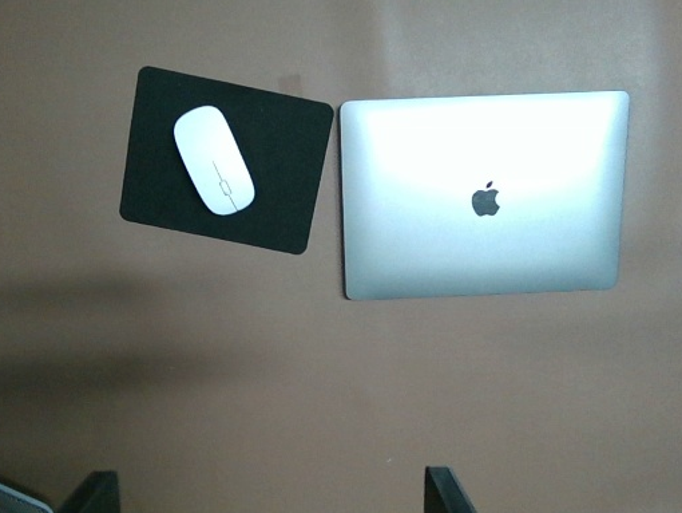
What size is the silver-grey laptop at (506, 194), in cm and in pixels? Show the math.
True size ≈ 30.1 cm
Edge pixels: (342, 200), (622, 190)
Size in the image = sqrt((622 - 342)^2 + (200 - 190)^2) = 280 px
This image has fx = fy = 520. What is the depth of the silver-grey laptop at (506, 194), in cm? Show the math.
Distance = focal length * true size / size in the image = 520 * 30.1 / 280 = 55.9 cm
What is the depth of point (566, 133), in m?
0.540
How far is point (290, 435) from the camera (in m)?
0.612
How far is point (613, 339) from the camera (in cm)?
59.0
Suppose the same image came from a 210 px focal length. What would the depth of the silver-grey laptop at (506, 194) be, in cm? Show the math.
Distance = focal length * true size / size in the image = 210 * 30.1 / 280 = 22.6 cm
